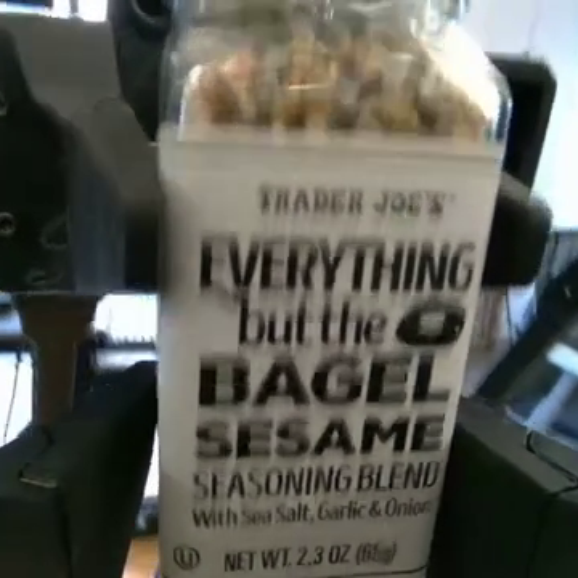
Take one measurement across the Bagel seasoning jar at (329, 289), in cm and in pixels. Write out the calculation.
True size ≈ 4.1 cm
Endpoints: (159, 289), (479, 289)
Apparent size = 479 − 159 = 320 px
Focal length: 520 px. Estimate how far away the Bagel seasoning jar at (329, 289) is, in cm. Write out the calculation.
Distance = focal length × true size / apparent size = 520 × 4.1 / 320 = 6.7 cm
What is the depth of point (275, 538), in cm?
7.4
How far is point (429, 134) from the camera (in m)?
0.060
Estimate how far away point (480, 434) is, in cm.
7.2
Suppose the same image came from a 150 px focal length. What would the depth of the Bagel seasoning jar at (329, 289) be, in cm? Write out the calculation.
Distance = focal length × true size / apparent size = 150 × 4.1 / 320 = 1.9 cm
